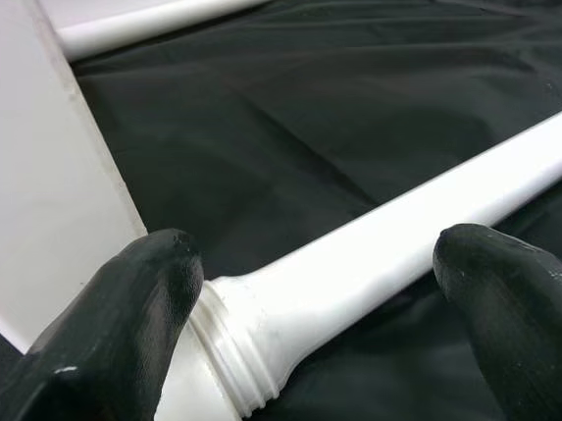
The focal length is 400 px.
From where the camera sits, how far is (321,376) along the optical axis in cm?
14.8

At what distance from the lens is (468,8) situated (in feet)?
1.536

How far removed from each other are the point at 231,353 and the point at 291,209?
0.125 meters

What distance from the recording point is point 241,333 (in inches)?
4.67

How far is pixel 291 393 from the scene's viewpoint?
5.65 inches

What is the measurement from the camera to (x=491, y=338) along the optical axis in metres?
0.077

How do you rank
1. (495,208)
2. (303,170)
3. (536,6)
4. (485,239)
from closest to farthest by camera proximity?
(485,239) < (495,208) < (303,170) < (536,6)

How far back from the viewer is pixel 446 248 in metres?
0.096

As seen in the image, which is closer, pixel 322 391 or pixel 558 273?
pixel 558 273

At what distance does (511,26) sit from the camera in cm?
40.2

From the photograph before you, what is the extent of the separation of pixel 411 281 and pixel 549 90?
0.758ft

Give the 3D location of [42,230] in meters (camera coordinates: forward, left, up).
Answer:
(0.085, 0.051, -0.004)

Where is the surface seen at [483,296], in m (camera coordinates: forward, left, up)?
(0.080, -0.041, -0.018)

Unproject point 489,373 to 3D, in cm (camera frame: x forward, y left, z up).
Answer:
(7.8, -4.2, -3.3)

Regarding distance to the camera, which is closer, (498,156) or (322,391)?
(322,391)

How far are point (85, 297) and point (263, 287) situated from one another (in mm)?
75

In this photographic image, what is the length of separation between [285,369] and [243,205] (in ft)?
0.420

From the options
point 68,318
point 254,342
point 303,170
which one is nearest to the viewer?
point 68,318

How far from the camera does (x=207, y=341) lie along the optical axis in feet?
0.377

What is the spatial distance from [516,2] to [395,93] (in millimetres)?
271

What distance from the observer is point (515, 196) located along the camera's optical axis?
0.608 feet

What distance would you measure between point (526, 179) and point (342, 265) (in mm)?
108
